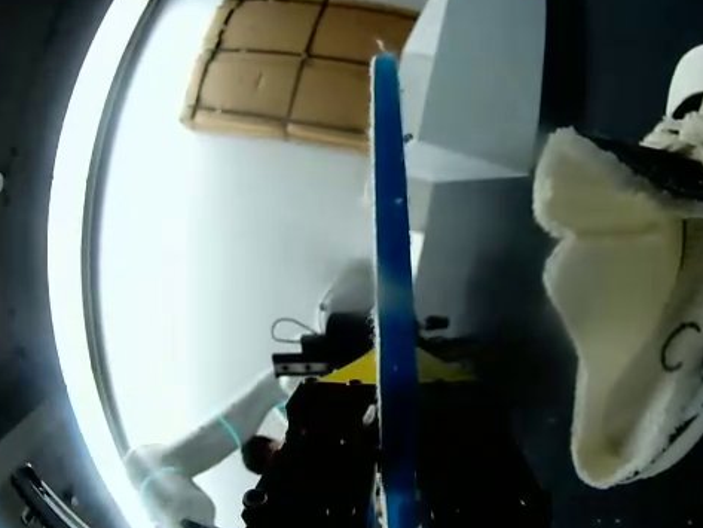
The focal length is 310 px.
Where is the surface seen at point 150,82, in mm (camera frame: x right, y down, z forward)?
(-1281, -1035, 1388)

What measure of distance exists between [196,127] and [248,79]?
363mm

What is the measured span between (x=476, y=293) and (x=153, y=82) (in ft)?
6.671

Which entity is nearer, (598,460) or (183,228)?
(598,460)

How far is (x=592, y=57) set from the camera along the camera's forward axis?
0.188 meters

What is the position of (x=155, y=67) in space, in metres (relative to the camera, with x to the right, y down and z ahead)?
(-1.275, -1.136, 1.373)

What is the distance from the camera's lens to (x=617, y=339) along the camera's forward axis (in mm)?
120

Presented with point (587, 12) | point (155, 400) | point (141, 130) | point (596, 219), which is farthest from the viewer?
point (155, 400)

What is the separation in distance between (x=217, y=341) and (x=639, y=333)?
1.815 m

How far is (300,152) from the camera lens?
146.6 centimetres

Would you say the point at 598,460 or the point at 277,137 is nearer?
the point at 598,460

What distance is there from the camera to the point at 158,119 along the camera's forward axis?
1.424 meters

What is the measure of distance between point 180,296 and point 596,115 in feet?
6.058

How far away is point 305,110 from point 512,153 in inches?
48.97

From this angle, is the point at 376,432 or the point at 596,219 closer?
the point at 376,432

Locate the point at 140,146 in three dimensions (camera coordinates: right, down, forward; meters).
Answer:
(-1.269, -0.634, 1.446)

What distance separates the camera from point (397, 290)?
0.232 ft

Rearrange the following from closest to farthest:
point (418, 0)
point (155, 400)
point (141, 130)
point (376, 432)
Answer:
point (376, 432), point (418, 0), point (141, 130), point (155, 400)

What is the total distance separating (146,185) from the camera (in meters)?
1.478

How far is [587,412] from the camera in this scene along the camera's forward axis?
0.131 metres

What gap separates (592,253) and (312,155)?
58.40 inches

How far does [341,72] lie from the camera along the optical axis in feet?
4.219

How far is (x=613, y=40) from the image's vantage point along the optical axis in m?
0.155
